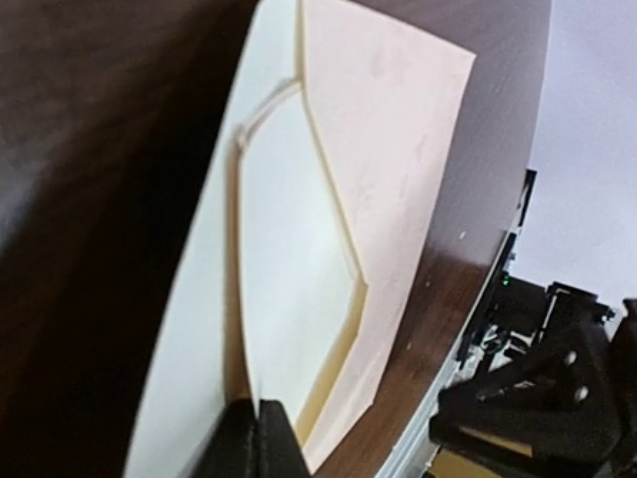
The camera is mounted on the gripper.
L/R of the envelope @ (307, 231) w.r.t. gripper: right
